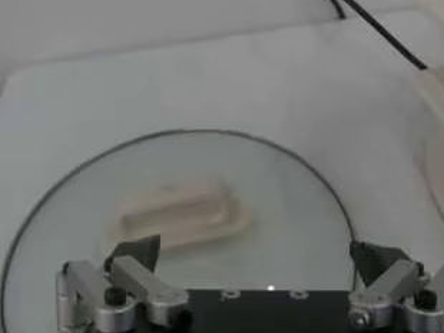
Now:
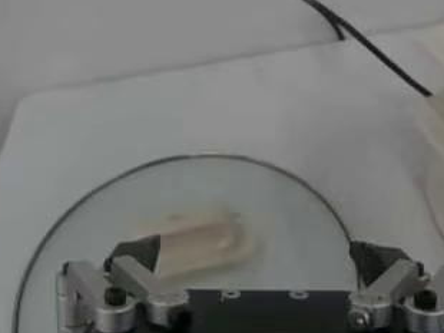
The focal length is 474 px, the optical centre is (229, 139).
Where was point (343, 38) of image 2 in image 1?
[343, 16]
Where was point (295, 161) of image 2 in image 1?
[292, 138]
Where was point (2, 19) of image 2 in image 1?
out of view
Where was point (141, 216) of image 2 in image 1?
[132, 189]
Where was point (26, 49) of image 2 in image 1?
[17, 19]
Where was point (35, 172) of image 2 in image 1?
[24, 145]
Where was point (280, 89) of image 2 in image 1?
[278, 67]
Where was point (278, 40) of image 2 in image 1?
[277, 18]
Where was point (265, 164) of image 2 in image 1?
[262, 140]
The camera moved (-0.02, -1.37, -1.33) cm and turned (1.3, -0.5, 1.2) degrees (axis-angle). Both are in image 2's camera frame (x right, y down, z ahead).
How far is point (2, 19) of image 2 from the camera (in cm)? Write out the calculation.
Same point in image 1: out of view, so can't triangulate
Depth ≈ 55.0 cm
